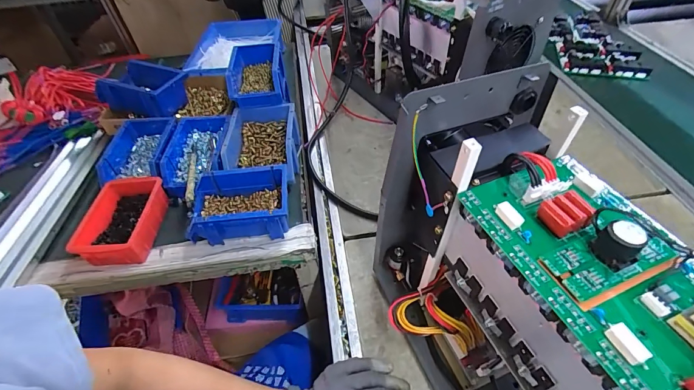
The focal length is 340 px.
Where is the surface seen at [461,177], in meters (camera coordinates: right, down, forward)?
(0.101, -0.016, 0.304)

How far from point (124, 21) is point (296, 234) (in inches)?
66.25

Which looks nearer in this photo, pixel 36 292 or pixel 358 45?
pixel 36 292

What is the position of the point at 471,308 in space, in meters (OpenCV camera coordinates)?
(0.129, 0.117, 0.356)

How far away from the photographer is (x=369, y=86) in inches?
34.28

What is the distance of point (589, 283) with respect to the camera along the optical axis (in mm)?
246

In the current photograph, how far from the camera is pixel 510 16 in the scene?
52.4 cm

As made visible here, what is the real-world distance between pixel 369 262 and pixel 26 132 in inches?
31.41

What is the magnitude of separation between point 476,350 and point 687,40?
119.0 cm

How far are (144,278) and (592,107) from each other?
3.203ft

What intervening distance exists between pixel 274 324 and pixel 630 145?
871 mm

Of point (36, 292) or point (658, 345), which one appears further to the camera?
point (36, 292)

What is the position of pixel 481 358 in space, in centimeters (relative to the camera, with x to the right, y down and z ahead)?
(16.2, 19.7, 41.4)

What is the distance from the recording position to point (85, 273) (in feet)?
1.717

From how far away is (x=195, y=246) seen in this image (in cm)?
55.6

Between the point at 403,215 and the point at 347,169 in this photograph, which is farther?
the point at 347,169

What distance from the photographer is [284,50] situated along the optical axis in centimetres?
101.9

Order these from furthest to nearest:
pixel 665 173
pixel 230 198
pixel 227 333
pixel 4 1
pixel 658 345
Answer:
pixel 4 1
pixel 227 333
pixel 665 173
pixel 230 198
pixel 658 345

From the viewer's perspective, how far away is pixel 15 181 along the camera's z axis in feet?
2.226

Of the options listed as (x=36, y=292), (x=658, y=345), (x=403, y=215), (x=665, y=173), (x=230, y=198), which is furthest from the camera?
(x=665, y=173)

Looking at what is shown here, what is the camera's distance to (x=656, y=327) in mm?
230

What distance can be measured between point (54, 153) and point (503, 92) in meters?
0.872

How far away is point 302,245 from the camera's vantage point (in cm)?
54.5
